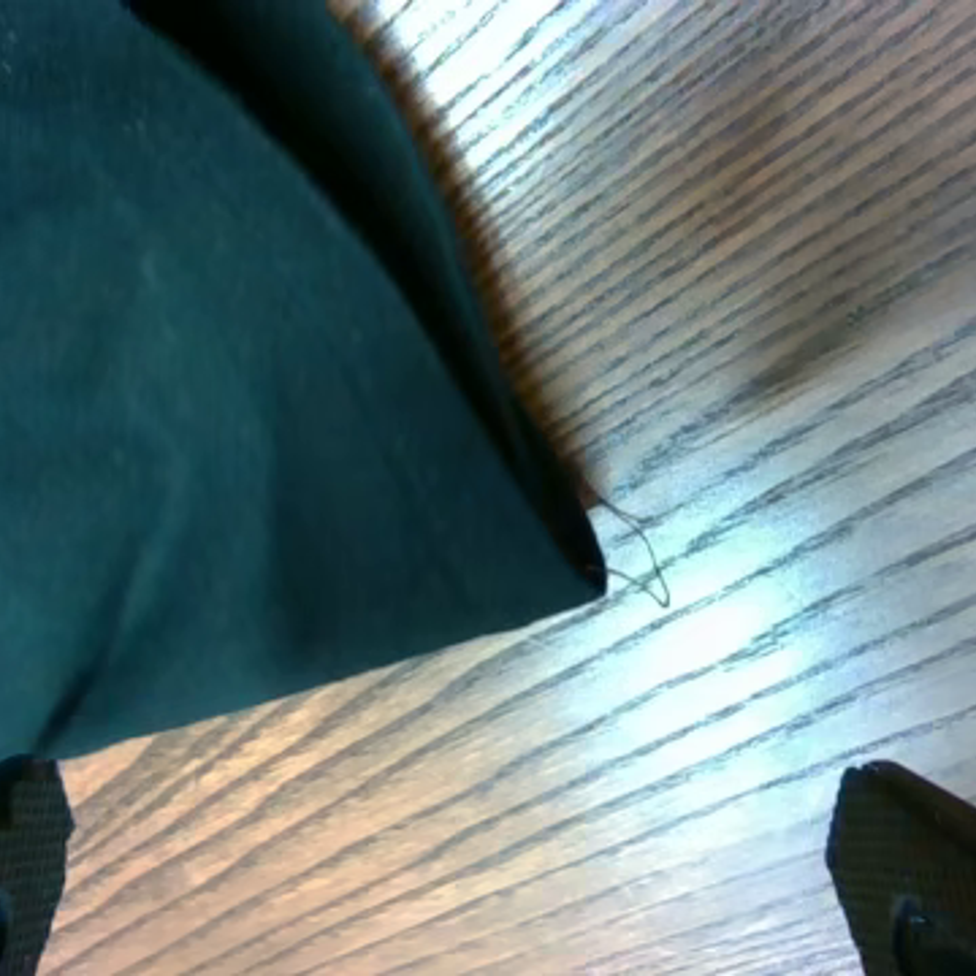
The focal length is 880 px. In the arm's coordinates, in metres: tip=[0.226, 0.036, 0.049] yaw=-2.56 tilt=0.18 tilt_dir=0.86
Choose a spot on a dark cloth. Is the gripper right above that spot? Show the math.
Dark cloth: at (71, 462)
Spot straight below the gripper: (508, 539)
Offset right in the image ≈ -0.077 m
Offset up in the image ≈ 0.006 m
Image right, in the arm's axes = (cos(yaw), sin(yaw)) = (cos(-2.56), sin(-2.56)) = (-0.836, -0.549)
Image up, in the arm's axes = (-sin(yaw), cos(yaw)) = (0.549, -0.836)
Move = offset right × image right + offset up × image up = -0.077 × (-0.836, -0.549) + 0.006 × (0.549, -0.836) = (0.068, 0.037) m
New position = tip + move = (0.226, 0.036) + (0.068, 0.037) = (0.294, 0.073) m
Distance to move = √(0.068² + 0.037²) = 0.077 m
Lined up (within 0.02 m)? 0.077 ≥ 0.02, so no
